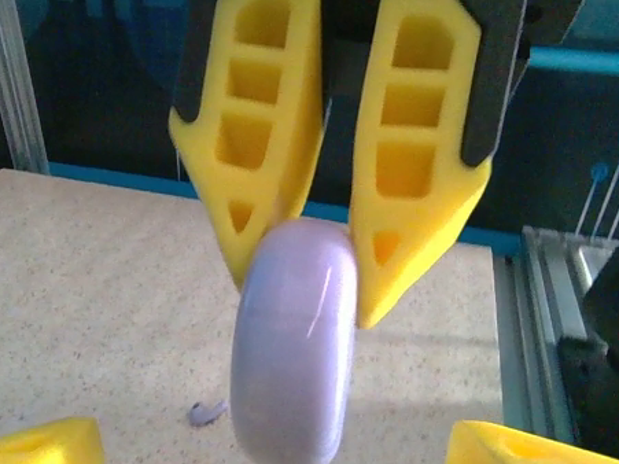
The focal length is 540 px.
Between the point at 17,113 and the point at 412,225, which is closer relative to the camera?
the point at 412,225

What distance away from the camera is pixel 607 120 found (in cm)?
61.5

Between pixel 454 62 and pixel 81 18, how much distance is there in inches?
28.93

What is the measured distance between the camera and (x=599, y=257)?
644 millimetres

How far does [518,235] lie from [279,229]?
660mm

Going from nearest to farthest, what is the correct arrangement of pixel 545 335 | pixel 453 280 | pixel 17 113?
pixel 545 335 → pixel 453 280 → pixel 17 113

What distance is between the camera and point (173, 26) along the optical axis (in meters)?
0.683

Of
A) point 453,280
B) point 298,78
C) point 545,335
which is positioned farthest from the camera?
point 453,280

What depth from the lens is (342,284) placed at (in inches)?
3.55

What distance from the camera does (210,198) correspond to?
0.104 m

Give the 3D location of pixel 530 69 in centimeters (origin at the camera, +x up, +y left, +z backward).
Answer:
(17.7, -24.0, -60.8)

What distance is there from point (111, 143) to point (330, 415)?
0.779 m

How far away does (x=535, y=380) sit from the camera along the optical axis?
0.479 metres

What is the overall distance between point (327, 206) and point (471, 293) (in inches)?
9.69

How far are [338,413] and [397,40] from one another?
0.070m

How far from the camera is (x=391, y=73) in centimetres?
10.2

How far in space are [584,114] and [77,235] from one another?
1.960 ft

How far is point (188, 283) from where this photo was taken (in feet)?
1.824

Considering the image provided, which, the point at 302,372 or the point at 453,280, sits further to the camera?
the point at 453,280

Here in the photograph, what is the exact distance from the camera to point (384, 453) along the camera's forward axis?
15.32 inches

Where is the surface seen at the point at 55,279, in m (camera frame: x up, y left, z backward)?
(-0.050, 0.270, -0.545)

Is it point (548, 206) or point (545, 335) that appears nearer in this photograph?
point (545, 335)

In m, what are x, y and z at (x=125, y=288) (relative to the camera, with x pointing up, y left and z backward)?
(-0.059, 0.191, -0.539)
